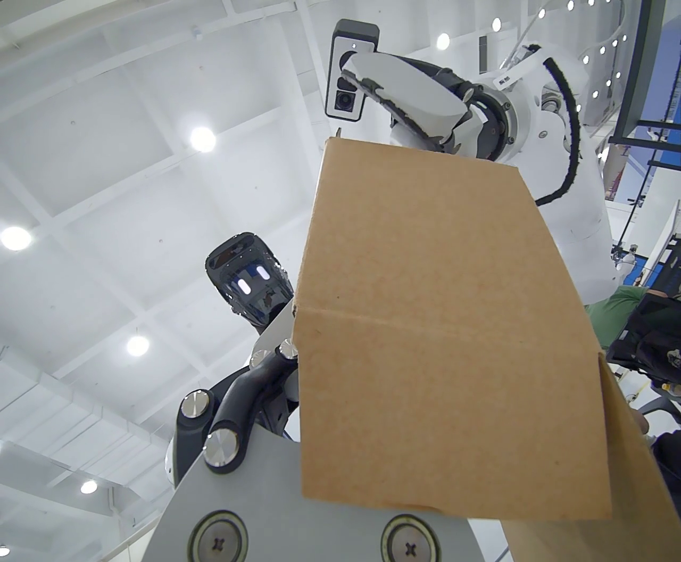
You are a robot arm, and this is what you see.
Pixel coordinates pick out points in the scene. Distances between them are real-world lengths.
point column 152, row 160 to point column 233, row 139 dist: 1.057 meters
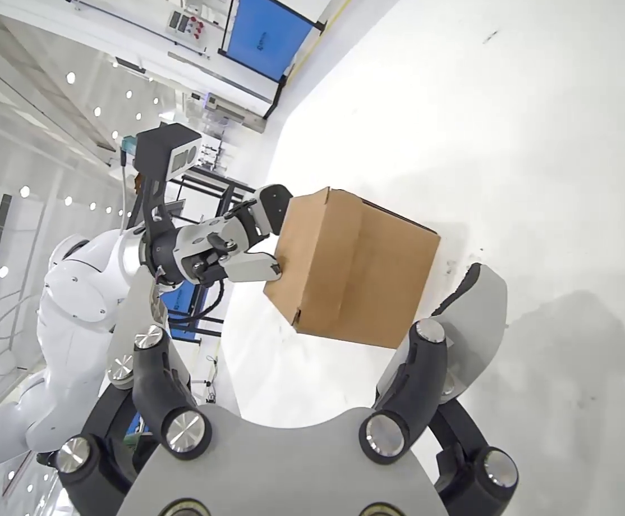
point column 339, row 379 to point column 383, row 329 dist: 0.083 meters
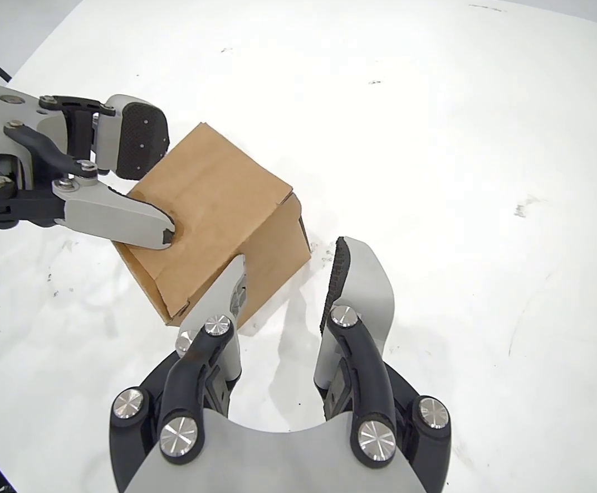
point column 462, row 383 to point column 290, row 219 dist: 0.143 meters
